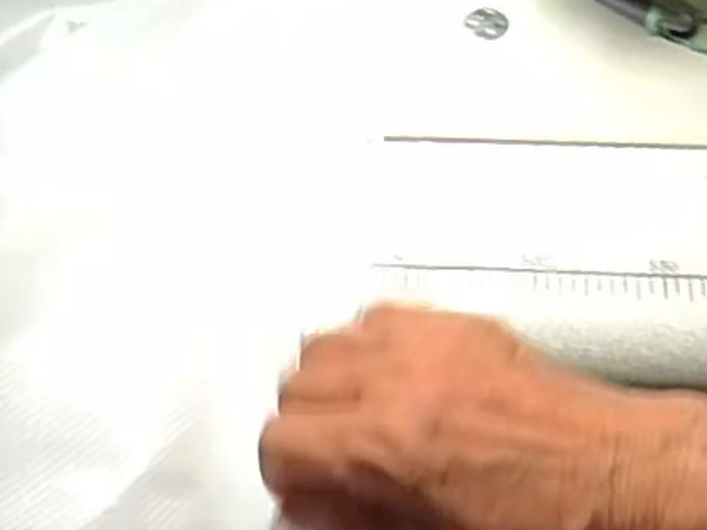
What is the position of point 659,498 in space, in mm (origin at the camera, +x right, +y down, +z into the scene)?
(86, 66, 257)

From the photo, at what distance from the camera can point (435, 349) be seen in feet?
0.93

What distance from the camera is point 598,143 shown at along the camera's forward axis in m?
0.41

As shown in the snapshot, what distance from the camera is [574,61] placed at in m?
0.43

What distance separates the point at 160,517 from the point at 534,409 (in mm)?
134

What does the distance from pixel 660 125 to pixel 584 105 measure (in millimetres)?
35

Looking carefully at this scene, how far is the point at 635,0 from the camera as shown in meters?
0.44

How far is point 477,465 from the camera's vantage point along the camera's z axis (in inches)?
10.25

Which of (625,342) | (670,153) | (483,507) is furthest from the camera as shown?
(670,153)

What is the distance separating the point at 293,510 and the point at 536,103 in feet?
0.72

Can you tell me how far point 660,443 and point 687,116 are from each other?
191mm

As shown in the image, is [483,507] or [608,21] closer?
[483,507]

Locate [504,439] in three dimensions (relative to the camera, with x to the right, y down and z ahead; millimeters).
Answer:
(43, 50, 265)

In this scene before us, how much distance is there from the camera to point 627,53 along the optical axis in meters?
0.43

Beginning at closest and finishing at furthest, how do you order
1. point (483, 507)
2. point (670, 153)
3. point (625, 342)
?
point (483, 507)
point (625, 342)
point (670, 153)

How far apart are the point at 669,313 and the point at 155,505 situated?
19.7 centimetres

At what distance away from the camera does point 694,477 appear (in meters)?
0.26

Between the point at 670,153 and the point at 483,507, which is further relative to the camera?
the point at 670,153

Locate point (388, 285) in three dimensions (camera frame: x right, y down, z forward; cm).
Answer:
(1.4, 0.8, 36.9)

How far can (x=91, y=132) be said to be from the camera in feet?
1.28

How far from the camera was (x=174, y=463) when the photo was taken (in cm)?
33.0

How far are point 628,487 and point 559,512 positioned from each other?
2.1 cm
